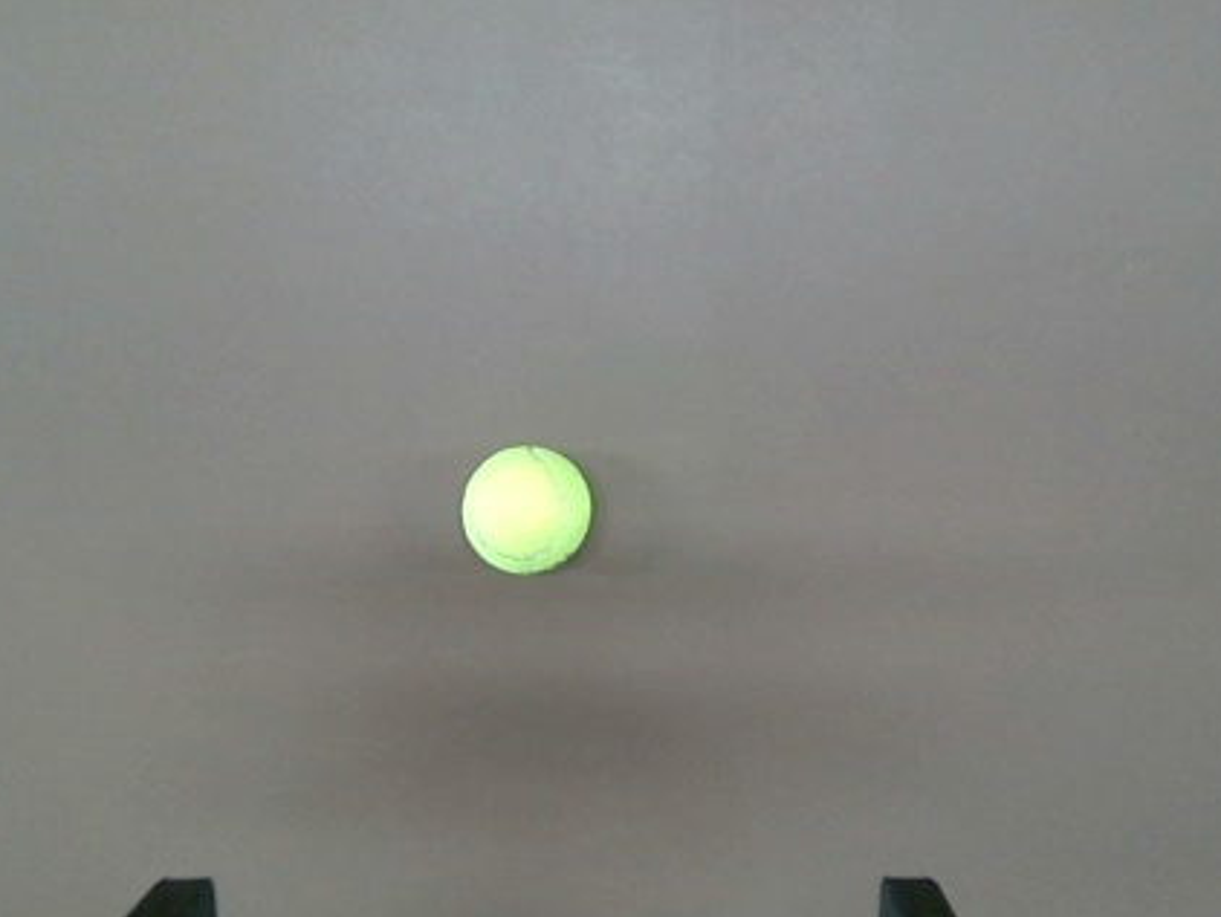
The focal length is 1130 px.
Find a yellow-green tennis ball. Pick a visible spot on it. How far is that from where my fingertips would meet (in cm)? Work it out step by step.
Where the fingertips would meet: pixel (552, 896), depth ~ 16.4 cm
Yellow-green tennis ball: pixel (528, 510), depth ~ 56.3 cm
Ahead = object depth - fingertip depth = 56.3 - 16.4 = 39.9 cm
Right of the fingertips ~ -3.7 cm
Down from the fingertips ~ -4.3 cm
Distance = sqrt(ahead**2 + right**2 + down**2) = sqrt(39.9**2 + (-3.7)**2 + (-4.3)**2) = 40.3 cm
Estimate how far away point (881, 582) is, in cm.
61.9
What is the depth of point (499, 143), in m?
0.587
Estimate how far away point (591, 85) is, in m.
0.582
